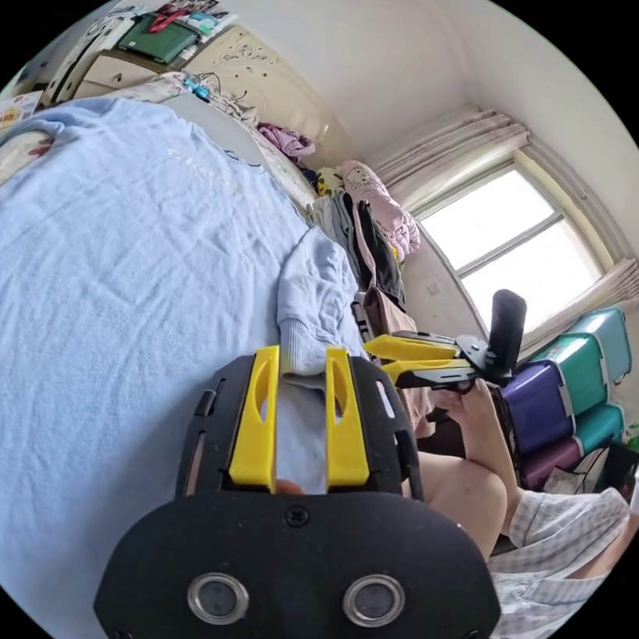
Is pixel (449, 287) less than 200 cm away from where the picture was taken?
yes

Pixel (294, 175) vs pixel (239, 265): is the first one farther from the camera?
yes

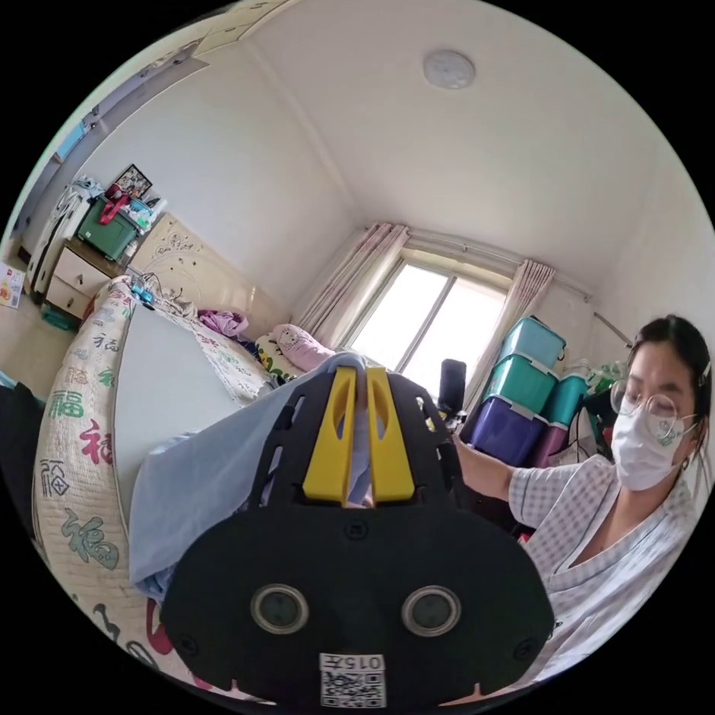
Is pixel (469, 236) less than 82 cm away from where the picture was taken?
no

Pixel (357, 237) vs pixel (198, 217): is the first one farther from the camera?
yes

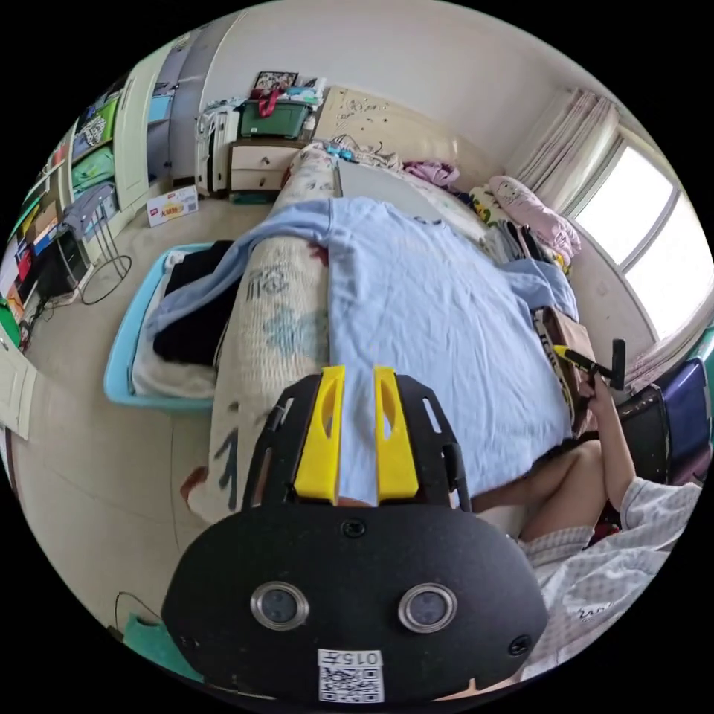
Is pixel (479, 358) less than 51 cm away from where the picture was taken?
yes

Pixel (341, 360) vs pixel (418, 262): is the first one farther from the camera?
no

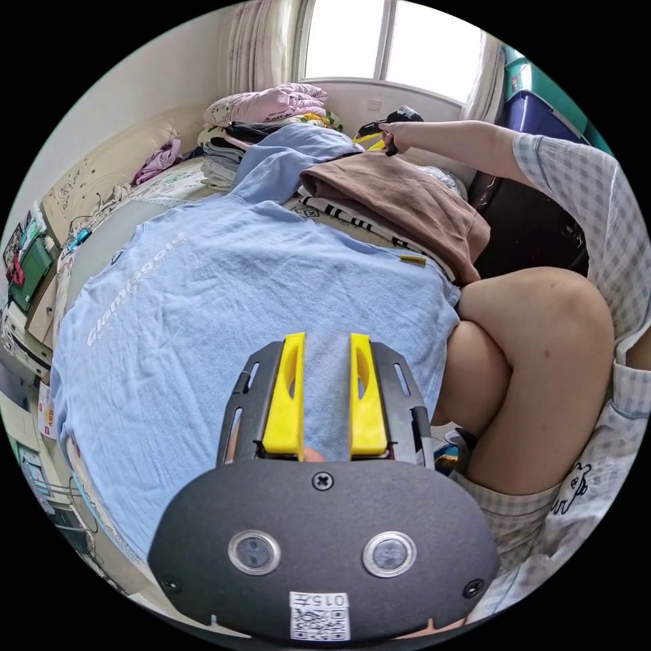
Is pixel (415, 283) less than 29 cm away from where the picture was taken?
yes

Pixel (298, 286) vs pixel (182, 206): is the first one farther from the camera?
no

